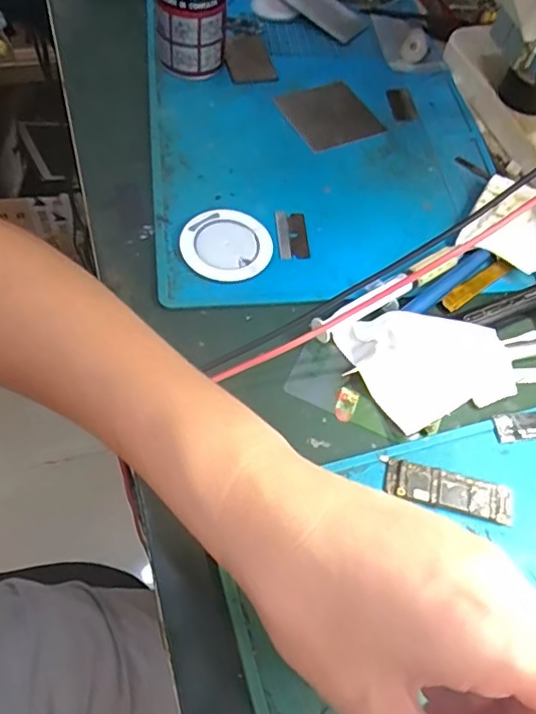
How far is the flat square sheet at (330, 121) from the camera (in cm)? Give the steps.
Edges: (275, 98), (385, 130)
Physical size ≈ 8.8 cm
Size in the image = √((385 − 275)² + (130 − 98)²) = 115 px
Focal length ≈ 570 px
Distance from the camera = focal length × physical size ÷ size in the image = 570 × 8.8 ÷ 115 = 43.6 cm
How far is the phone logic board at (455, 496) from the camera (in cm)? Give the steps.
Edges: (384, 474), (512, 508)
Physical size ≈ 6.7 cm
Size in the image = √((512 − 384)² + (508 − 474)²) = 132 px
Distance from the camera = focal length × physical size ÷ size in the image = 570 × 6.7 ÷ 132 = 28.9 cm
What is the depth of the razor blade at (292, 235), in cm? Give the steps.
Edges: (282, 211), (288, 259)
Physical size ≈ 3.1 cm
Size in the image = √((288 − 282)² + (259 − 211)²) = 48 px
Distance from the camera = focal length × physical size ÷ size in the image = 570 × 3.1 ÷ 48 = 36.8 cm
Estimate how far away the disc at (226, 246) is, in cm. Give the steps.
Edges: (178, 246), (273, 246)
Physical size ≈ 5.9 cm
Size in the image = 273 − 178 = 95 px
Distance from the camera = focal length × physical size ÷ size in the image = 570 × 5.9 ÷ 95 = 35.4 cm
